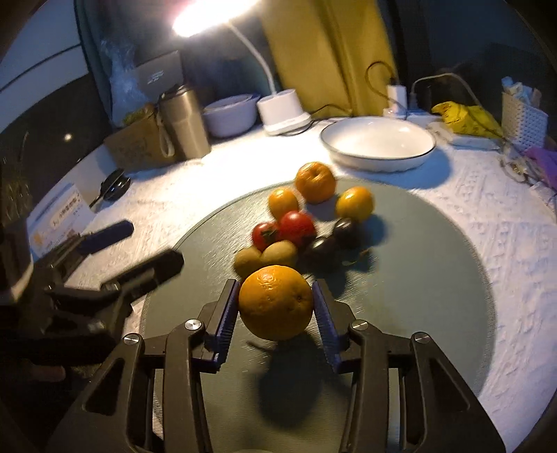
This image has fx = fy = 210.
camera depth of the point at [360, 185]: 23.3cm
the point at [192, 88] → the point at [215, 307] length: 41.1cm
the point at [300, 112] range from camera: 43.4cm
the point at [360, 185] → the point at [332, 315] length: 18.9cm
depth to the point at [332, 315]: 8.2cm
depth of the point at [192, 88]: 32.8cm
